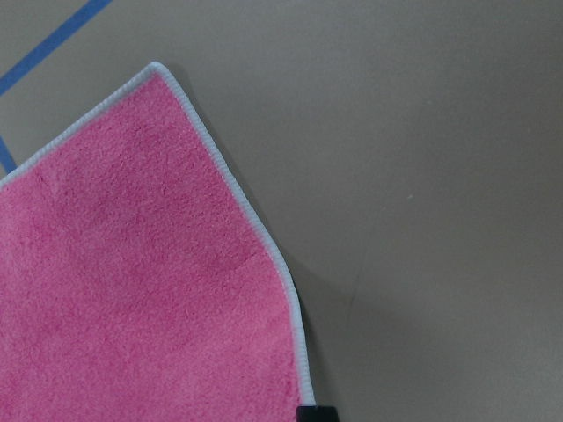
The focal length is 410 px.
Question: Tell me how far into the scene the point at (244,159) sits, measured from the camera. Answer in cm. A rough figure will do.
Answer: 24cm

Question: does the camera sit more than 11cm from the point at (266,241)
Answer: yes

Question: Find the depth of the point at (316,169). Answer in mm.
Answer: 230mm

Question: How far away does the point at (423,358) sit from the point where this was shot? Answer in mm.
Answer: 222mm

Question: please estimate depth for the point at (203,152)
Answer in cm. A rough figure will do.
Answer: 24cm

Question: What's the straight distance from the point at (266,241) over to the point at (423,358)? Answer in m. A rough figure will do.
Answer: 0.11m

